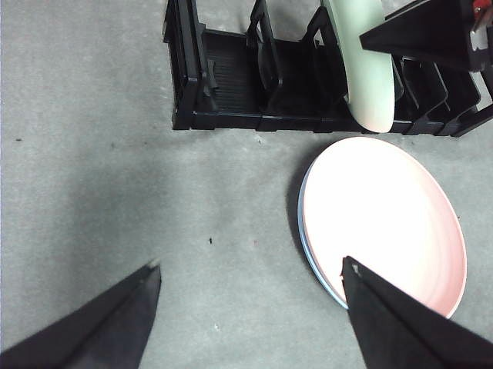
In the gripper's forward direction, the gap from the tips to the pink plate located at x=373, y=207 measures 25.8 centimetres.
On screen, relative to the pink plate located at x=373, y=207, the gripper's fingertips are lower.
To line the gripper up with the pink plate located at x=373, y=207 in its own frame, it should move 13.7 centimetres right and 9.3 centimetres down.
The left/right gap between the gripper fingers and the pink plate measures 13.7 centimetres right.
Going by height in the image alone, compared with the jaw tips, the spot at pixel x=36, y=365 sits lower.
